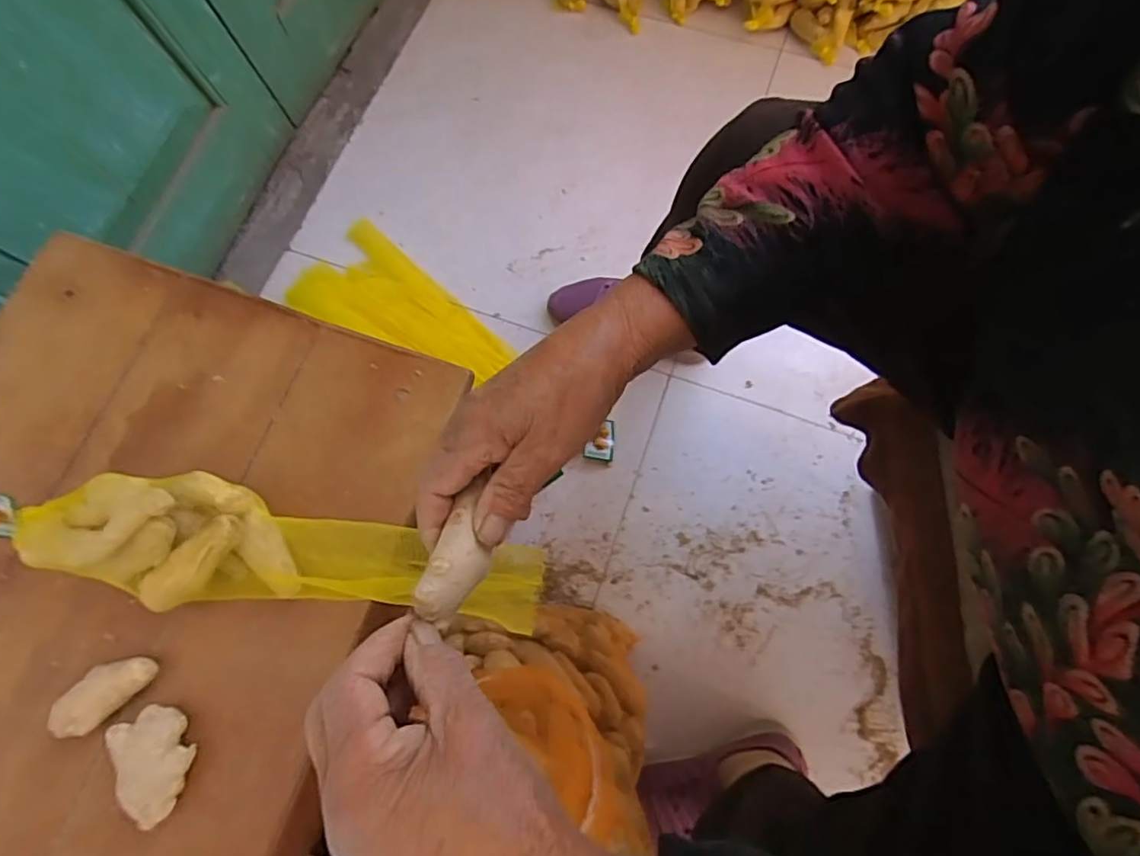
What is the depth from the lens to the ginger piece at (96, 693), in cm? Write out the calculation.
Opposite edges: (52, 736), (145, 657)
True size across the line of sight ≈ 7.1 cm
Apparent size = √((145 − 52)² + (736 − 657)²) = 122 px
Focal length ≈ 600 px
Depth = focal length × true size ÷ apparent size = 600 × 7.1 ÷ 122 = 34.9 cm
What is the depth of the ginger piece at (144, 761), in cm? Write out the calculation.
Opposite edges: (151, 704), (150, 830)
True size across the line of sight ≈ 7.0 cm
Apparent size = √((151 − 150)² + (830 − 704)²) = 126 px
Depth = focal length × true size ÷ apparent size = 600 × 7.0 ÷ 126 = 33.3 cm
